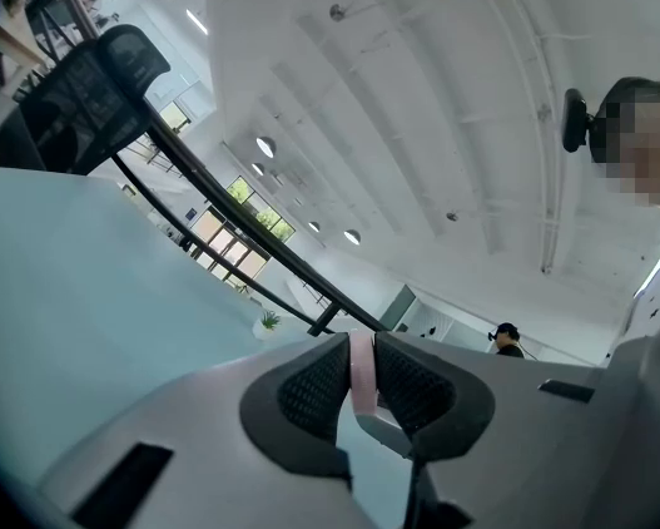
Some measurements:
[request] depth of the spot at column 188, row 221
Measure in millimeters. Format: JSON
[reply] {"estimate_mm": 6177}
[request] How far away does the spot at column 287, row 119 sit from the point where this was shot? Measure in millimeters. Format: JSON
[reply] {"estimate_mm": 4107}
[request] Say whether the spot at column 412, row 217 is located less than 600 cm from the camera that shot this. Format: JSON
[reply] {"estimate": true}
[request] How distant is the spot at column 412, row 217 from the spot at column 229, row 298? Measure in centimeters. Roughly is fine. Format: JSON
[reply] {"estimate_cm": 459}
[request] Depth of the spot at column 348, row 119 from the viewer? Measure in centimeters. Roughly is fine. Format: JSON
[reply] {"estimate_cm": 312}
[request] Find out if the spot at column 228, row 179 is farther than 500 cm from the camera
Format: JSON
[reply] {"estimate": true}
